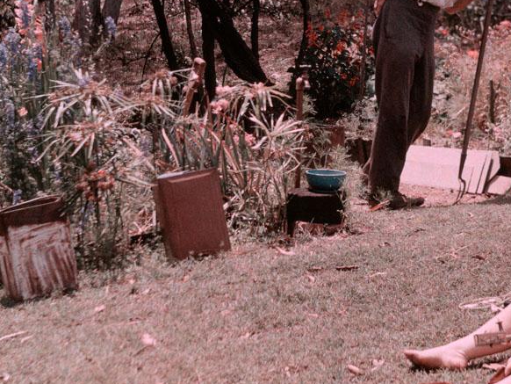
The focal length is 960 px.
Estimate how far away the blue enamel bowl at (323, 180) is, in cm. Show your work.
Edge pixels: (305, 177), (346, 178)
Actual size ≈ 24.4 cm
Size in pixels = √((346 - 305)² + (178 - 177)²) = 41 px
Distance from the camera = focal length · actual size / size in pixels = 960 · 24.4 / 41 = 571.3 cm
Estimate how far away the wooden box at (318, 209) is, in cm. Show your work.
Edge pixels: (285, 211), (343, 211)
Actual size ≈ 35.3 cm
Size in pixels = 343 - 285 = 58 px
Distance from the camera = focal length · actual size / size in pixels = 960 · 35.3 / 58 = 584.3 cm
